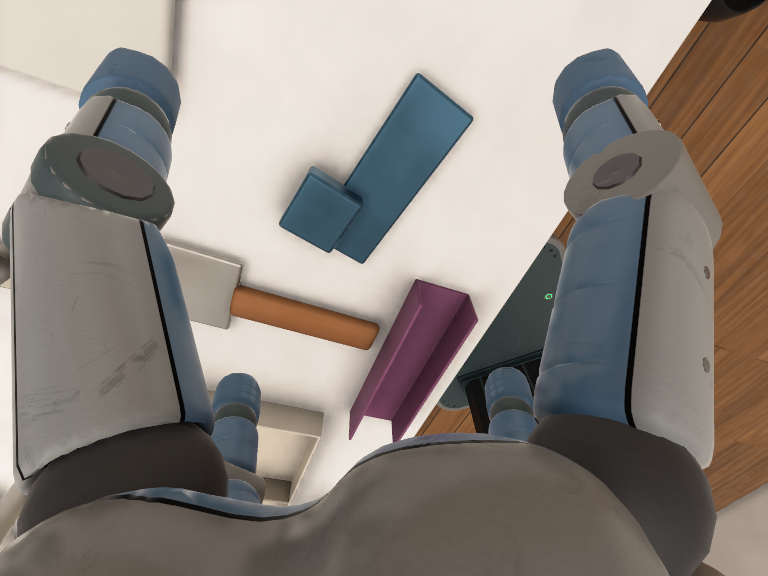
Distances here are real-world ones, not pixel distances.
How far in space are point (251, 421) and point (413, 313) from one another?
0.157 metres

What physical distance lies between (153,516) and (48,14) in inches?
10.74

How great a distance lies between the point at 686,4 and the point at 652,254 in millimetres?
254

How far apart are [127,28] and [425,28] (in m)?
0.159

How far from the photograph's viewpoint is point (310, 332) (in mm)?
331

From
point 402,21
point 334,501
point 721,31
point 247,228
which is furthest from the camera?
point 721,31

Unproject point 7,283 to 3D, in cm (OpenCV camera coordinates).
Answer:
(-29.2, -0.3, 30.0)

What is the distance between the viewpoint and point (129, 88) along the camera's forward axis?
0.313ft

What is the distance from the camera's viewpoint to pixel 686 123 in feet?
3.178

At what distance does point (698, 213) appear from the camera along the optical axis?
65mm

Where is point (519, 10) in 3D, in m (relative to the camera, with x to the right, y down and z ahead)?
(0.075, -0.154, 0.214)

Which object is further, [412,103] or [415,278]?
[415,278]

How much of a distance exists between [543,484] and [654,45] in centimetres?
29.0

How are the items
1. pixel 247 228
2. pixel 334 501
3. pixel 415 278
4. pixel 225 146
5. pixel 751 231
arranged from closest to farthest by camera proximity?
pixel 334 501 < pixel 225 146 < pixel 247 228 < pixel 415 278 < pixel 751 231

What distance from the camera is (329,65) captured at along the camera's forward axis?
22.7 centimetres

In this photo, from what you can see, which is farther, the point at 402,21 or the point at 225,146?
the point at 225,146

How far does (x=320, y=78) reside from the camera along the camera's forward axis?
0.755ft

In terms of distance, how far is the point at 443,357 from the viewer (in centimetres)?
33.5

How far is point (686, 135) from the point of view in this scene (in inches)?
38.81

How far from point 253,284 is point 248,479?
7.83 inches

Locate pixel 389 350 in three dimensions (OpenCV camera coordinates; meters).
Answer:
(0.005, 0.053, 0.330)

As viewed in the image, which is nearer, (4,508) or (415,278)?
(415,278)

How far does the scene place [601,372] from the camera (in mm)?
52
